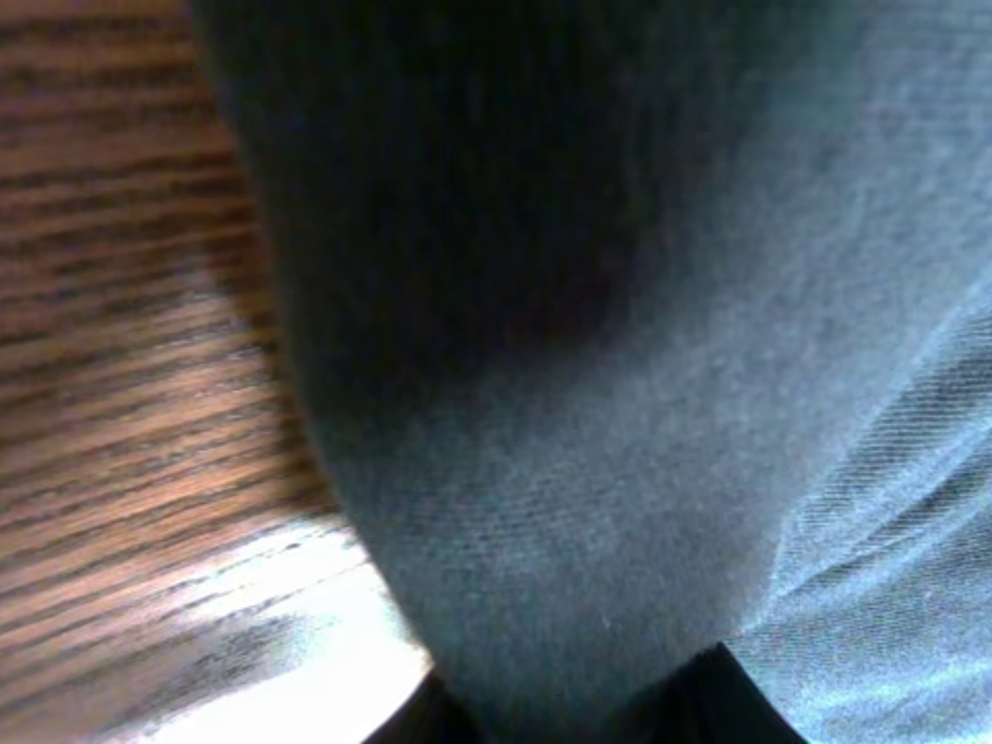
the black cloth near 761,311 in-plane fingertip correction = right: 1.7 centimeters, up: 4.9 centimeters
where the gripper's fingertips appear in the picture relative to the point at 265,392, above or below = below
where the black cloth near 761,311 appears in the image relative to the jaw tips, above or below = above
